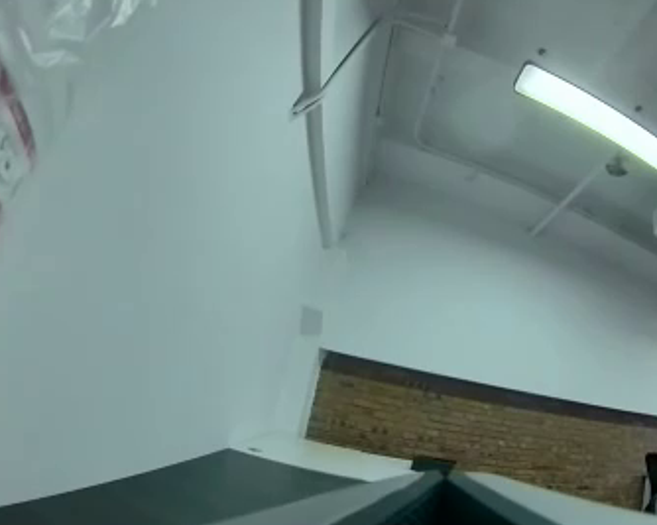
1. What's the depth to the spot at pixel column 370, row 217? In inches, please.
99.9 inches, roughly.
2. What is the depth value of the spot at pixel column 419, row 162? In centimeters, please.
Close to 244.5 centimeters.
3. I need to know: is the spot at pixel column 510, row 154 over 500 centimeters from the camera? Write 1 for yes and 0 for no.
0
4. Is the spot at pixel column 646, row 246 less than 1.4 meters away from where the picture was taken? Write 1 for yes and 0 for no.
0
